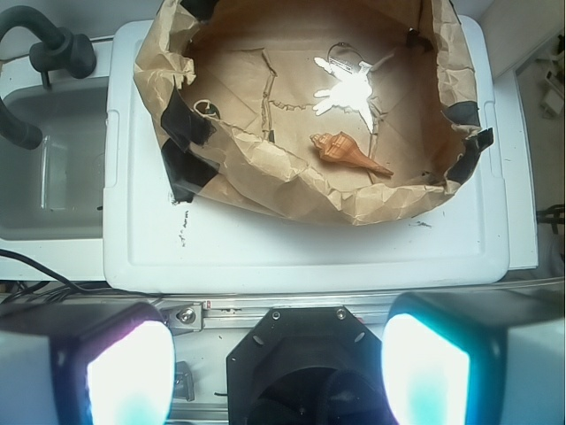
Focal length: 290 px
Camera distance of the grey tub @ 49,177?
335mm.
how far is the grey tub @ 49,177 from the white lid @ 292,251 in real life
302mm.
please estimate depth for the point at 127,73
306mm.
In this picture, how far from the camera is the point at 142,282?
292mm.
